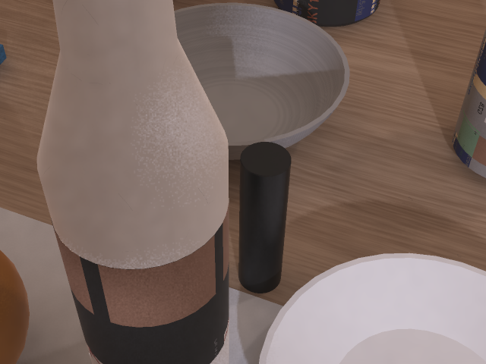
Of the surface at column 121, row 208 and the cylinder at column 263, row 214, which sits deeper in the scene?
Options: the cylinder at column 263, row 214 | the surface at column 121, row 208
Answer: the cylinder at column 263, row 214
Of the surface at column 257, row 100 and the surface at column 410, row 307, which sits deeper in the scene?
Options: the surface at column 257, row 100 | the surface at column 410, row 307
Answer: the surface at column 257, row 100
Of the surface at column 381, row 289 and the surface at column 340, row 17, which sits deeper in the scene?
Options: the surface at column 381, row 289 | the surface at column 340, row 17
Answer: the surface at column 340, row 17
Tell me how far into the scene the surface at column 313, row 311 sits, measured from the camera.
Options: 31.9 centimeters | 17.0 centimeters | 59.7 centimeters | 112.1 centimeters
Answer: 31.9 centimeters
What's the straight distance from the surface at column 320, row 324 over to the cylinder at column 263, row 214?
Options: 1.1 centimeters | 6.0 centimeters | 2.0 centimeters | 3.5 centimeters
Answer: 6.0 centimeters
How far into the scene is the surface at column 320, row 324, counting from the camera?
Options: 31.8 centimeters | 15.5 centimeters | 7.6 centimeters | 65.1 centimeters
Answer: 31.8 centimeters
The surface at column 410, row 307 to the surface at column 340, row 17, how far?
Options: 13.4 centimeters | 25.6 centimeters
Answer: 25.6 centimeters
